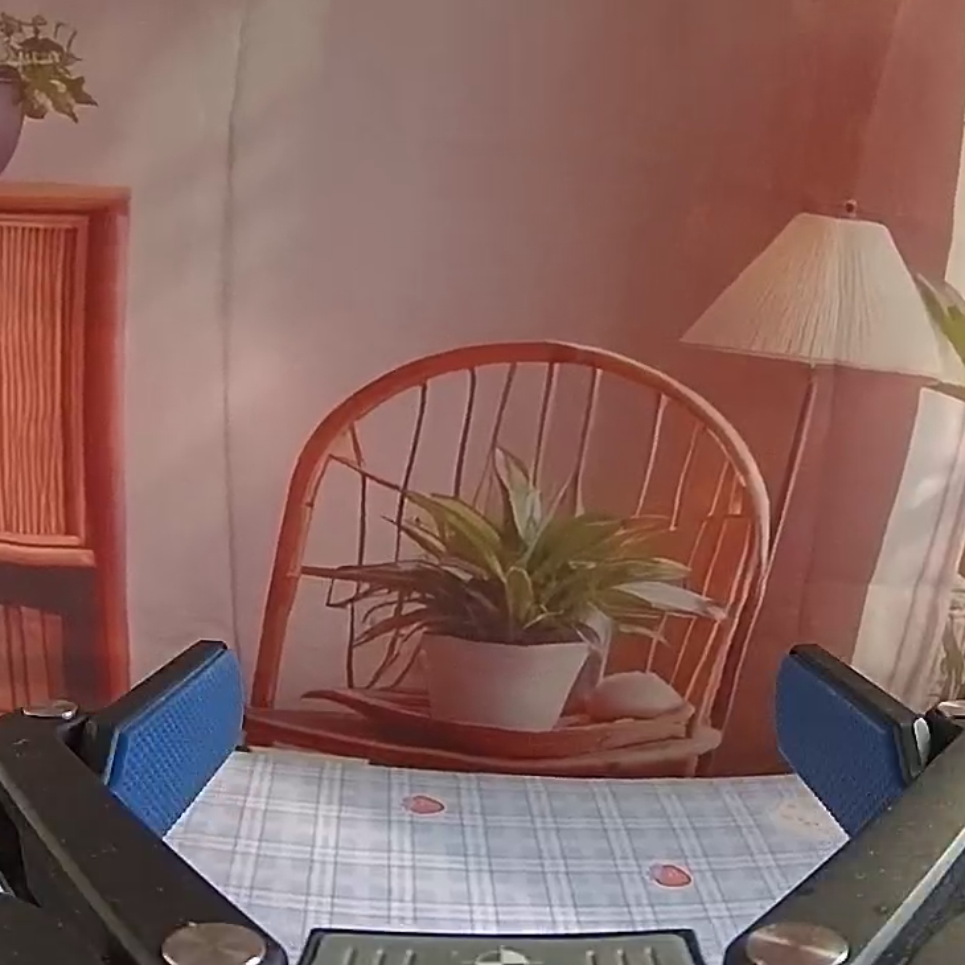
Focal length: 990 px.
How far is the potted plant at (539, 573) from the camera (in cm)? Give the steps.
Real size ≈ 20.3 cm
Edge pixels: (423, 673), (609, 514)
Size in the image = √((609 - 423)² + (673 - 514)²) = 245 px
Depth = focal length × real size / size in the image = 990 × 20.3 / 245 = 82.0 cm
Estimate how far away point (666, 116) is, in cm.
70.6
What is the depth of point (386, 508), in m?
0.76
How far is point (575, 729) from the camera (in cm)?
83.6
